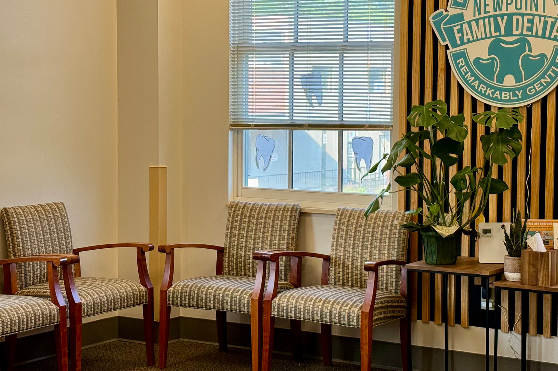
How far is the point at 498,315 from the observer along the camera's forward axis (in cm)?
431

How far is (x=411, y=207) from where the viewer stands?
4513mm

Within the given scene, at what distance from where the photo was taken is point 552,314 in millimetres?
4124

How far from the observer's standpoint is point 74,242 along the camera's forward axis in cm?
496

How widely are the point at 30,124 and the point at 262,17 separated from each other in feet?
5.52

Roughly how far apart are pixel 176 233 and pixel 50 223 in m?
0.96

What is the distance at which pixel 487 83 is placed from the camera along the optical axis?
4.24 meters

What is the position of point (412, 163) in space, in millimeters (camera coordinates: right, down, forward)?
(725, -121, 4019)

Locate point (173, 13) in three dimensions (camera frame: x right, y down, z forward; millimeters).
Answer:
(-732, -1201, 5168)

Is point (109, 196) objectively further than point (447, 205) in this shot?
Yes

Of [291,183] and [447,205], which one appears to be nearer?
[447,205]

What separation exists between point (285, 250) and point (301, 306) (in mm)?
731

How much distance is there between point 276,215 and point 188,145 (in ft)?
2.95

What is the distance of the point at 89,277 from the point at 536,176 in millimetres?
2764

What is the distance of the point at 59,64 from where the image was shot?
482 cm

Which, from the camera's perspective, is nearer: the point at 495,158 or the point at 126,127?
the point at 495,158

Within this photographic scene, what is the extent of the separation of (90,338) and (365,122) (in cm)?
235

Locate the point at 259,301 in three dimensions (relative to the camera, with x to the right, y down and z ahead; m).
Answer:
(-0.11, 0.66, 4.23)

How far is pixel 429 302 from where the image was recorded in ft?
14.7

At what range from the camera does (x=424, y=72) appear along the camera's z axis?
4.47 m

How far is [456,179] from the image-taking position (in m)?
4.02
